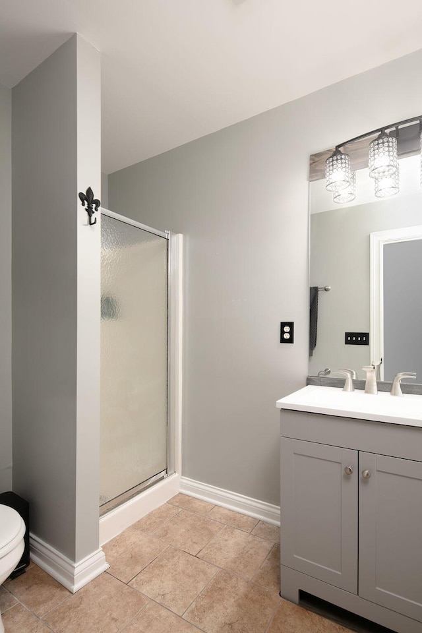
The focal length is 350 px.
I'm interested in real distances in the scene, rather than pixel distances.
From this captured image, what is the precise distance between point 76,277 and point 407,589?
5.72 feet

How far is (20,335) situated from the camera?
1.88 m

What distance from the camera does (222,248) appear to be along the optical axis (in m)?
2.29

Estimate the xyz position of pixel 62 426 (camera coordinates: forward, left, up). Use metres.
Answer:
(1.62, 0.68, -0.51)

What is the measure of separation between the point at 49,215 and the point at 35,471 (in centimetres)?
127

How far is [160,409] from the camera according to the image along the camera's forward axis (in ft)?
7.69

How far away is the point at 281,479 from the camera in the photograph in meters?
1.48

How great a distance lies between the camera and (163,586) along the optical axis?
1.55 meters

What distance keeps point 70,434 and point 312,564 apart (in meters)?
1.15

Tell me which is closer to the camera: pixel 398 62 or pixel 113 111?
pixel 398 62

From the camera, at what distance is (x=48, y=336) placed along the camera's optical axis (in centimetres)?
171

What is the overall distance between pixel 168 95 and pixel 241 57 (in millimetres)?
480

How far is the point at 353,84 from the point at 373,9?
1.27 ft

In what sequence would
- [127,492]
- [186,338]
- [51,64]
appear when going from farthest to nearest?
1. [186,338]
2. [127,492]
3. [51,64]

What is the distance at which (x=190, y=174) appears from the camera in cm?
243

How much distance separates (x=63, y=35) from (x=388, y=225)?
176 cm

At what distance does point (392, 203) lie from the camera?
173 centimetres

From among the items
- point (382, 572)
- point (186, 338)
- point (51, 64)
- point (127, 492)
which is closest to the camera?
point (382, 572)

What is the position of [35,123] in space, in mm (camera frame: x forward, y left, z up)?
(1789, 898, 985)

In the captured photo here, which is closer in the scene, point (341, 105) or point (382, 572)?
point (382, 572)

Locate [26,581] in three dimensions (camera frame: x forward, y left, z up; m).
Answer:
(1.57, 0.82, -1.19)

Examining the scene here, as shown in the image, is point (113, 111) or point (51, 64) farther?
point (113, 111)

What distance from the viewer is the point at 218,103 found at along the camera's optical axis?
6.69ft
